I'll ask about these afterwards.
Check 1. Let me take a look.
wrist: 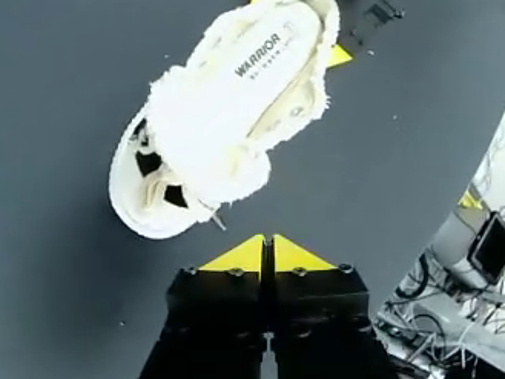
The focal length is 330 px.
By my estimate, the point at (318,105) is 0.202 m from the camera.
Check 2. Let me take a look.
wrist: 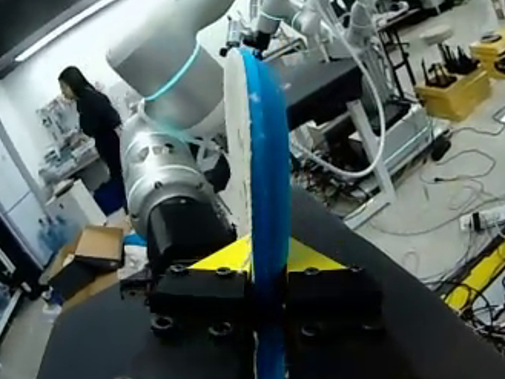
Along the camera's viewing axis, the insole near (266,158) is 0.085 m out.
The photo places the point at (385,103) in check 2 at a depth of 1.781 m.
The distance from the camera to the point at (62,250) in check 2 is 1.515 m.
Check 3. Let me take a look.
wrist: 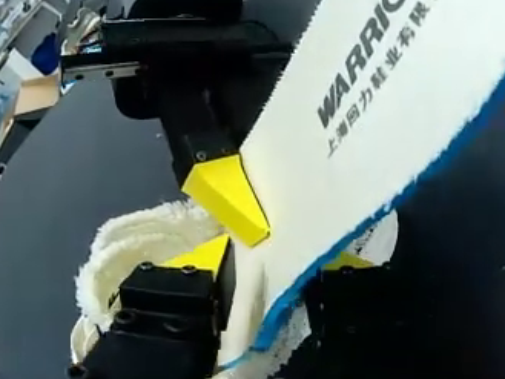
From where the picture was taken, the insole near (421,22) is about 0.051 m away.
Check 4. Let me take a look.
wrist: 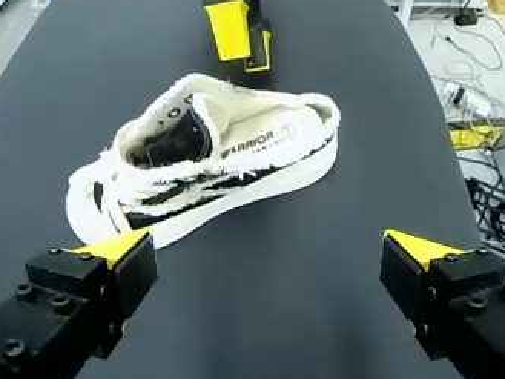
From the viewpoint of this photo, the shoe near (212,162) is 0.199 m away.
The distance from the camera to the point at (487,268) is 0.070 m.
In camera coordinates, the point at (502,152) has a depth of 0.865 m.
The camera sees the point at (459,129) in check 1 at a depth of 0.338 m.
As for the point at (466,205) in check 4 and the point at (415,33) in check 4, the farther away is the point at (415,33) in check 4.
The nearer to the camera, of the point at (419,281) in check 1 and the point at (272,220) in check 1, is the point at (272,220) in check 1.
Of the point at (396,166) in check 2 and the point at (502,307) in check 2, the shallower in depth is the point at (502,307) in check 2.
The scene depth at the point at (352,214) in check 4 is 0.277 m.
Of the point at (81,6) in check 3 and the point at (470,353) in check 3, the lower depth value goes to the point at (470,353) in check 3.
